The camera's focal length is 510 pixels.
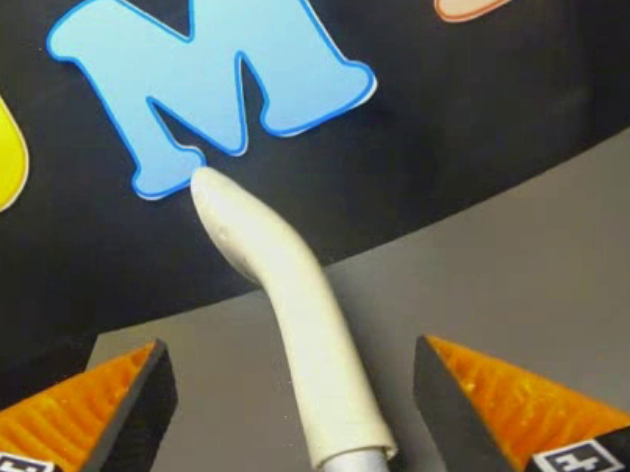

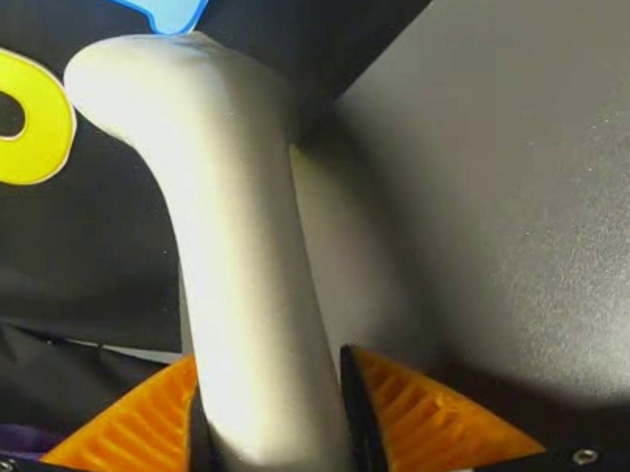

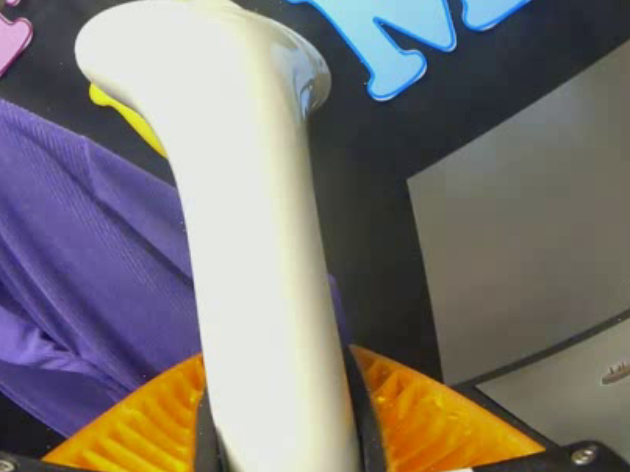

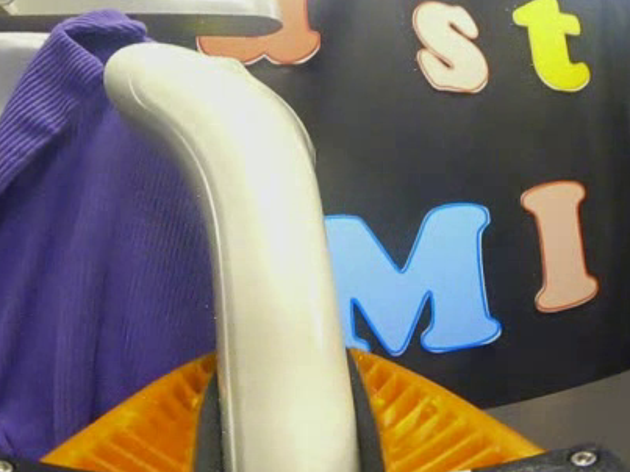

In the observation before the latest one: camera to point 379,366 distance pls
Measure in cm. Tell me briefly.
13.1 cm from the camera.
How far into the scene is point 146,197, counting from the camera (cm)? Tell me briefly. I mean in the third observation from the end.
Roughly 66.7 cm from the viewpoint.
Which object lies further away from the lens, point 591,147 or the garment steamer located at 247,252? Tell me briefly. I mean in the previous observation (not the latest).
That would be point 591,147.
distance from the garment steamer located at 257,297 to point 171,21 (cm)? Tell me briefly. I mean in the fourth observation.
I get 26.8 cm.
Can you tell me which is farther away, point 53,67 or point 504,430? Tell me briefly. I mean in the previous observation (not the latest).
Point 53,67 is further away.
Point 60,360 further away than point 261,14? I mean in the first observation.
Yes
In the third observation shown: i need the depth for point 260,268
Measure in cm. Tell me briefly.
11.8 cm or so.
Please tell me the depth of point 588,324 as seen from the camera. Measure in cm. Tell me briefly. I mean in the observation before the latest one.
The camera is 32.0 cm from point 588,324.
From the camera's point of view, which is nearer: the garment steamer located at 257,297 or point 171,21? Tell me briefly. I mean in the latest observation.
The garment steamer located at 257,297 is the nearer one.
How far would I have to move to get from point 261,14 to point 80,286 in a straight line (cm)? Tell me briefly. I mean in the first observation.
About 49.2 cm.
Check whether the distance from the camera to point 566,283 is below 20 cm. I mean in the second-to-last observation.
No
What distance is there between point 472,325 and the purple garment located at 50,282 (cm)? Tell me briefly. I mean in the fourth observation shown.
About 76.8 cm, straight-line.
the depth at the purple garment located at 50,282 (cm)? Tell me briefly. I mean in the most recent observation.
The purple garment located at 50,282 sits about 23.4 cm away.
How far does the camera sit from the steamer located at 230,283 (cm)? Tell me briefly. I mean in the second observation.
Roughly 12.1 cm.
